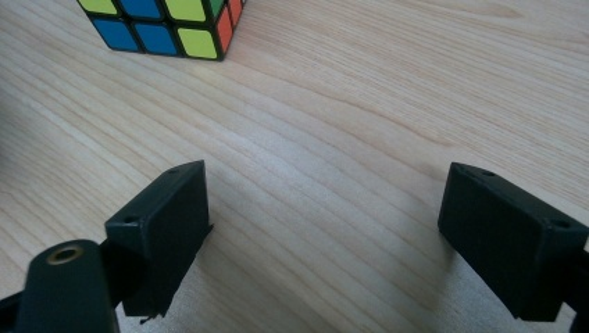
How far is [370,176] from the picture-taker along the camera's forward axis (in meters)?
0.110

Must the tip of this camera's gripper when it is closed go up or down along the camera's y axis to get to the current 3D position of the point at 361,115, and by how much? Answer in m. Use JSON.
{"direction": "up", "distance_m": 0.027}

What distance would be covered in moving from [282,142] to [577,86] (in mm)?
129

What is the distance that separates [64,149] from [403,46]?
0.152 m

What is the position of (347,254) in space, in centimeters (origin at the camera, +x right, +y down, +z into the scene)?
(1.7, 2.9, 9.7)

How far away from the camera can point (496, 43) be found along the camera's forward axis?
0.467 ft

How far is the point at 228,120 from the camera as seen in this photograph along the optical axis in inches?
4.82

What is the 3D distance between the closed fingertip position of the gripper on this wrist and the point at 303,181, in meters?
0.006

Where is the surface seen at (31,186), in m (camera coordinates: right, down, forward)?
(-0.096, 0.007, 0.109)

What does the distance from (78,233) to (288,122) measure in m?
0.084

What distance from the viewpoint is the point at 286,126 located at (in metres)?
0.121

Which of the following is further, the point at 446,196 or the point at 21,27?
the point at 21,27

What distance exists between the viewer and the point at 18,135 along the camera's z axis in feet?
0.393

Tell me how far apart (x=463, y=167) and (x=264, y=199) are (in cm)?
6.2

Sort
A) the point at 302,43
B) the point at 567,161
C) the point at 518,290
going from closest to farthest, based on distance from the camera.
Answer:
the point at 518,290 < the point at 567,161 < the point at 302,43

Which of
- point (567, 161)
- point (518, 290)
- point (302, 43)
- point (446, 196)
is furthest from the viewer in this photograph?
point (302, 43)

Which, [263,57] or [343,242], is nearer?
[343,242]

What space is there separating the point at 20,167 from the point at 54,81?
0.143 feet

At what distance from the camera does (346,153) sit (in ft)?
0.377

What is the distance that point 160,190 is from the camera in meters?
0.067

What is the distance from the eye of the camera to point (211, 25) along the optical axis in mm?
122

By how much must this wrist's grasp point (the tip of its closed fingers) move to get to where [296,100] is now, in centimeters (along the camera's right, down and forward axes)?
(-0.8, -3.4, 1.5)

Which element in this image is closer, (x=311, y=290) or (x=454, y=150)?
(x=311, y=290)

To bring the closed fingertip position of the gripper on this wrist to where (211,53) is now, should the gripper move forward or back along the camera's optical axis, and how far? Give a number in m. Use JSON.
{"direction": "forward", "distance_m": 0.021}

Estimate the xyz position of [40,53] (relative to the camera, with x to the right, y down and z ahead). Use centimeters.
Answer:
(-11.9, -5.3, 14.1)

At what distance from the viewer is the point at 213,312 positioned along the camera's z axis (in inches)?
3.53

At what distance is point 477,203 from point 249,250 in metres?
0.067
